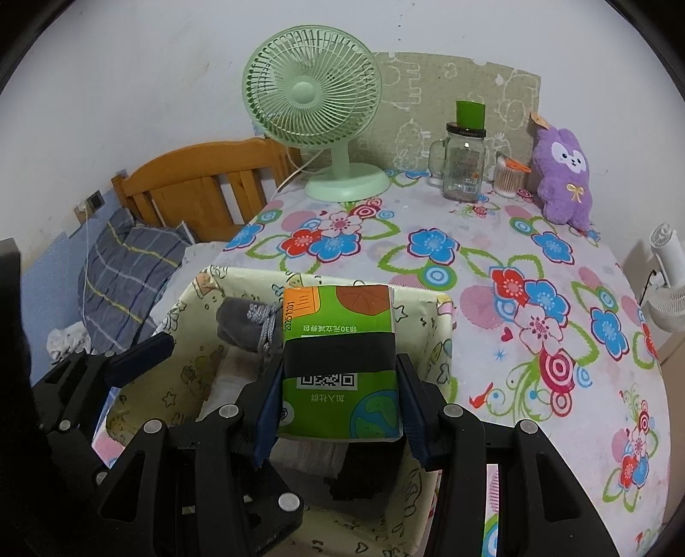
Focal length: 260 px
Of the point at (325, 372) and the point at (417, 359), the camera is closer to the point at (325, 372).
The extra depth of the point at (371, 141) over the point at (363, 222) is 12.4 cm.
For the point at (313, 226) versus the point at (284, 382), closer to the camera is the point at (284, 382).
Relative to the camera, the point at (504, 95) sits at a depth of 34.4 cm.
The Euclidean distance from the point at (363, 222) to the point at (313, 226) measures 8.0 cm.
